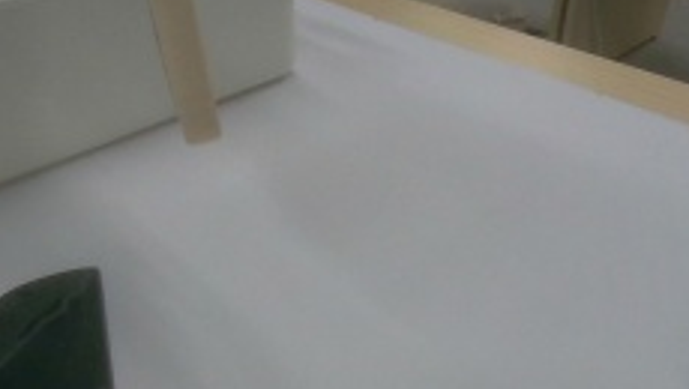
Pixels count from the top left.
Query: Of the case at pixel (x=34, y=82) and point (x=196, y=306), is the latter farther from the camera?
Options: No | Yes
Result: No
Query: If you stretched a string from the case at pixel (x=34, y=82) straight to point (x=411, y=76), how long would it be?
Options: 76.0cm | 41.9cm | 137.9cm | 23.1cm
Result: 23.1cm
Query: I want the one farther from the camera, point (x=130, y=297) or point (x=55, y=109).
Options: point (x=130, y=297) | point (x=55, y=109)
Result: point (x=55, y=109)
Query: Tell me how far into the scene point (x=585, y=327) sits, measured from the camera.
Options: 25.4cm | 15.3cm | 42.2cm | 9.2cm
Result: 25.4cm
Query: Is point (x=238, y=175) more than 20cm from where the picture was taken?
Options: Yes | No
Result: Yes
Query: If I'm looking through this camera, how far away is point (x=411, y=76)?
Options: 44.4cm | 22.3cm | 11.1cm | 88.6cm
Result: 44.4cm
Query: How far into the scene is point (x=49, y=231), counting from the camera?
Options: 22.7cm | 31.8cm | 44.6cm | 62.5cm
Result: 31.8cm
